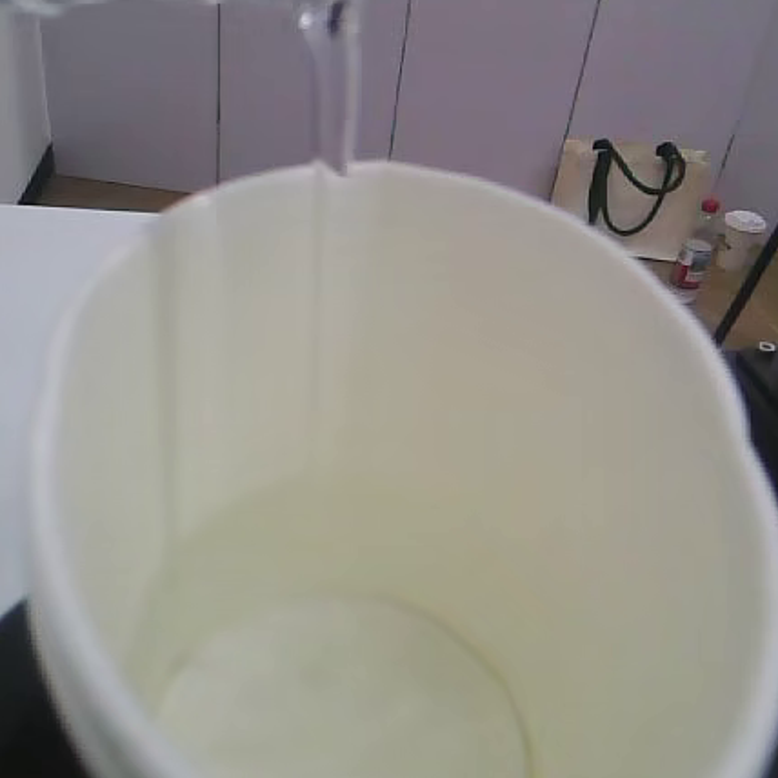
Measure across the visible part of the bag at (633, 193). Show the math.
Actual size ≈ 36.7 cm
Edge pixels: (558, 175), (699, 210)
Size in pixels = √((699 - 558)² + (210 - 175)²) = 145 px
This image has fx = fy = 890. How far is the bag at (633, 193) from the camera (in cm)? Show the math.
Depth = focal length · actual size / size in pixels = 890 · 36.7 / 145 = 225.3 cm
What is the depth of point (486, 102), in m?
2.037
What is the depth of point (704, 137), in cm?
214.3
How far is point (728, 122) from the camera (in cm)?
212.4
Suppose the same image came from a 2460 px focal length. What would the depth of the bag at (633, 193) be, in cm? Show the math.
Depth = focal length · actual size / size in pixels = 2460 · 36.7 / 145 = 622.6 cm
